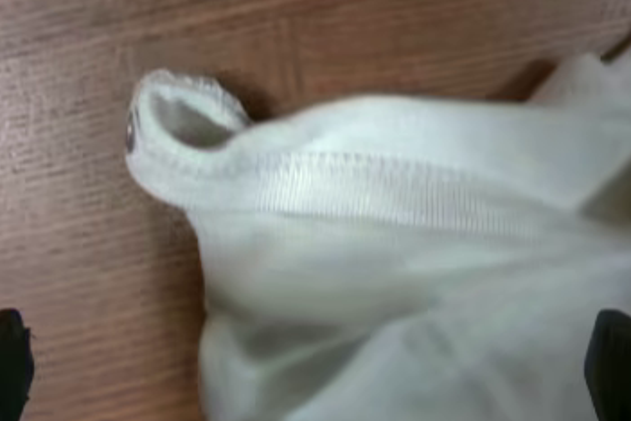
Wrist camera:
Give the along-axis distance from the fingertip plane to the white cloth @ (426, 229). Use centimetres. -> Approximately 4.5 cm.
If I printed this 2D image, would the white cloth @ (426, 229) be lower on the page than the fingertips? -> No.
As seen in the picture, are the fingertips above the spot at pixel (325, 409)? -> Yes.
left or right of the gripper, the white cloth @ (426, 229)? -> Easy: right.
